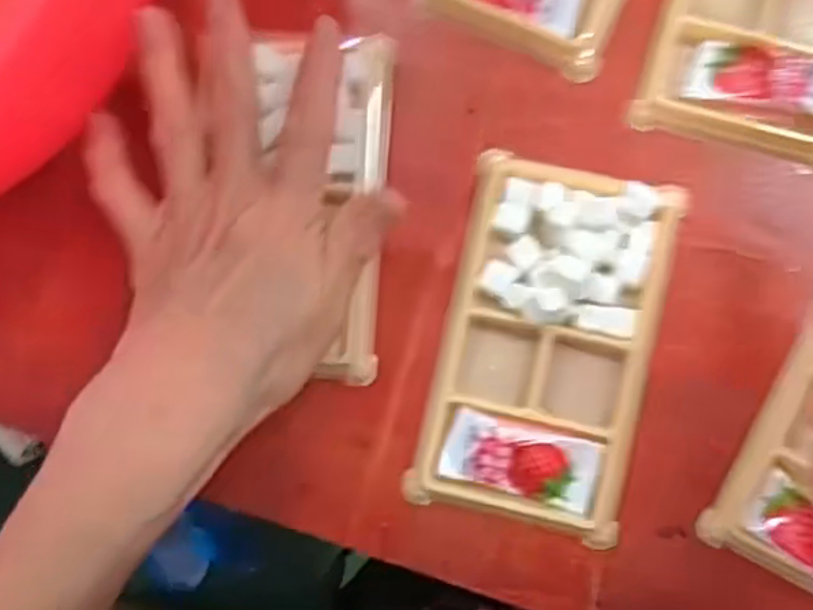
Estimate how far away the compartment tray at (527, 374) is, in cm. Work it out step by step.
Edge pixels: (579, 170), (506, 516)
True size ≈ 13.3 cm
Size in pixels = sqrt((579 - 506)^2 + (516 - 170)^2) = 354 px
Focal length ≈ 830 px
Depth = focal length * true size / size in pixels = 830 * 13.3 / 354 = 31.2 cm
